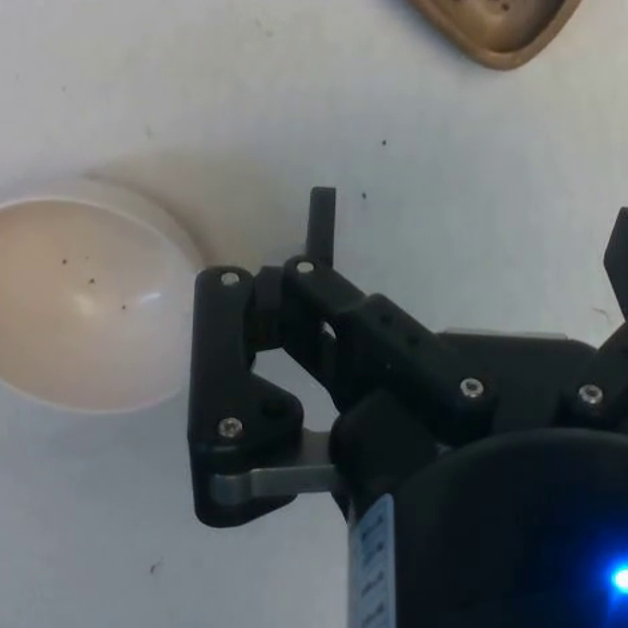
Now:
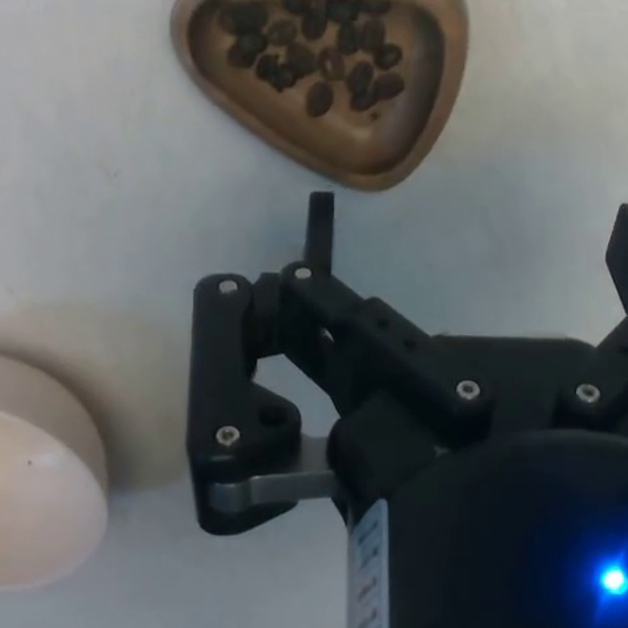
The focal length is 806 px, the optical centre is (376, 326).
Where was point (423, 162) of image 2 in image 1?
[538, 57]
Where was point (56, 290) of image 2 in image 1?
[189, 138]
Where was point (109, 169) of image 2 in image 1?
[265, 25]
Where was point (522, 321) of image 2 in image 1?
[590, 224]
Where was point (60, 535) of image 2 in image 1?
[148, 374]
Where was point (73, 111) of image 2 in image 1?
out of view
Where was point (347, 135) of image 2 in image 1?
[481, 19]
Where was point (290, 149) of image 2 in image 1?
[437, 20]
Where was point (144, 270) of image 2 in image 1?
[271, 129]
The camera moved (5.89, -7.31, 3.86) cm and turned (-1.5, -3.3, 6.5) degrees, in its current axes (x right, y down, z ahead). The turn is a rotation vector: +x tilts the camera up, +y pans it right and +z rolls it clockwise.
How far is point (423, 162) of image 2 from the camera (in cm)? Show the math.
Match in image 1: (538, 57)
Lens distortion: small
With the camera's turn undone = (538, 57) rotated by (1.5, 3.3, -6.5) degrees = (555, 10)
Parallax in y = 10 - 162 = -152 px
Pixels from centre = 10 - 326 = -316 px
Depth = (focal length * move down - pixels from centre * move ahead) / parallax = (806 * (-7.31) - (-316) * 3.86) / (-152) = (-5891.86 - (-1219.76)) / (-152) = -4672.1 / (-152) = 30.7 cm
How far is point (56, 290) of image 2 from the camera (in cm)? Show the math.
Match in image 1: (189, 138)
Lens distortion: small
With the camera's turn undone = (189, 138) rotated by (1.5, 3.3, -6.5) degrees = (215, 138)
Parallax in x = 215 - 56 = 159 px
Pixels from centre = 215 - 376 = -161 px
Depth = (focal length * move right - pixels from centre * move ahead) / parallax = (806 * 5.89 - (-161) * 3.86) / 159 = (4747.34 - (-621.46)) / 159 = 5368.8 / 159 = 33.8 cm
